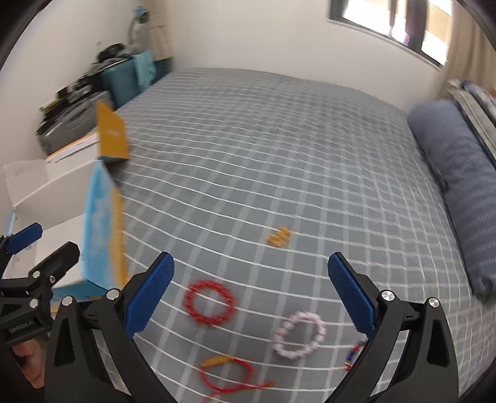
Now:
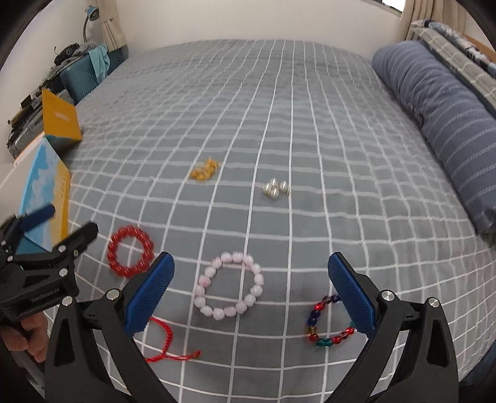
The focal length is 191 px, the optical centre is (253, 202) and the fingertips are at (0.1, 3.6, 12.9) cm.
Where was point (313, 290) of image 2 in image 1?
[354, 337]
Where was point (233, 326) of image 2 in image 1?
[300, 363]
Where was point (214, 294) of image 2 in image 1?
[289, 341]
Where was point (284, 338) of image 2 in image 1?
[331, 369]
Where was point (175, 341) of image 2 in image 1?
[254, 375]
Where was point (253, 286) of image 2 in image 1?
[315, 335]
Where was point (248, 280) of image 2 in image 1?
[313, 331]
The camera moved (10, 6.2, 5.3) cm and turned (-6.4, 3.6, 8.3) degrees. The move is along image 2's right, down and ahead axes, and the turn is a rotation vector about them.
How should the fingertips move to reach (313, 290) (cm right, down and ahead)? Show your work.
Match in image 1: (354, 337)
Lens distortion: too large to triangulate
Depth by eye ≈ 18.2 cm
Right of the camera ≈ 6.4 cm
Down from the camera ≈ 9.4 cm
Offset = (right, down, depth) − fingertips = (6.4, 9.4, 18.2) − (0.1, 3.6, 12.9) = (6.3, 5.8, 5.3) cm
Between the fingers? no
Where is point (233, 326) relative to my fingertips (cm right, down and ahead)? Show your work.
Match in image 1: (300, 363)
Lens distortion: too large to triangulate
Depth by eye ≈ 16.2 cm
Right of the camera ≈ -2.0 cm
Down from the camera ≈ 12.5 cm
Offset = (right, down, depth) − fingertips = (-2.0, 12.5, 16.2) − (0.1, 3.6, 12.9) = (-2.1, 8.9, 3.3) cm
Between the fingers? no
